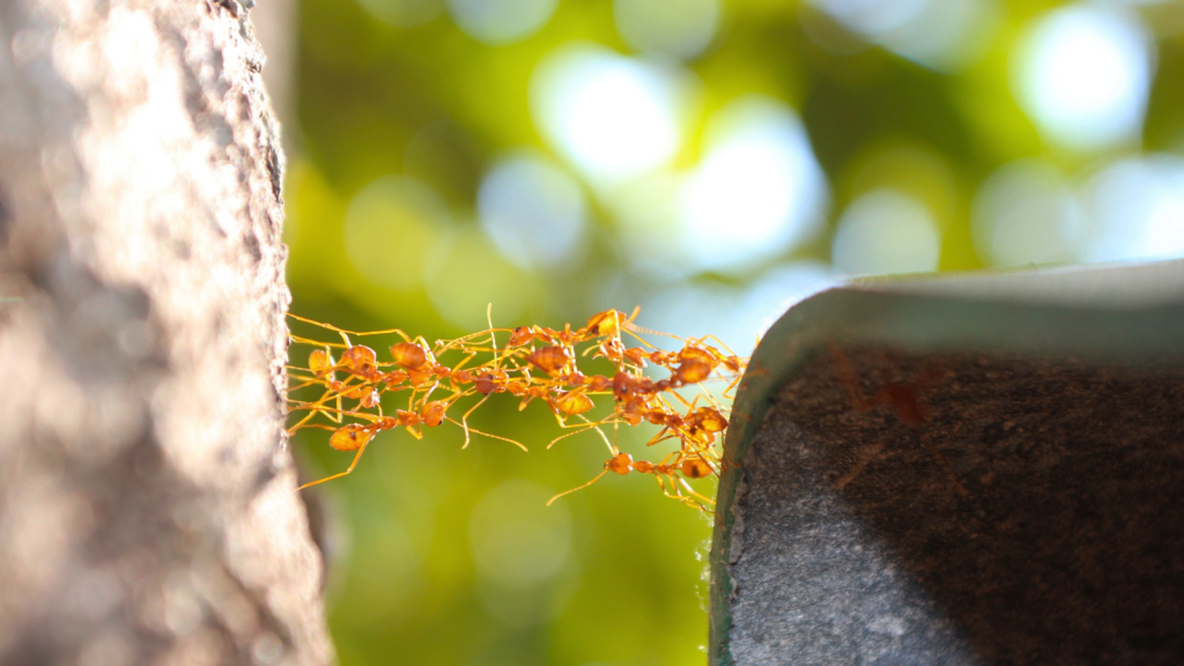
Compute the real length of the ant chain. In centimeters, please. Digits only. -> 3.3
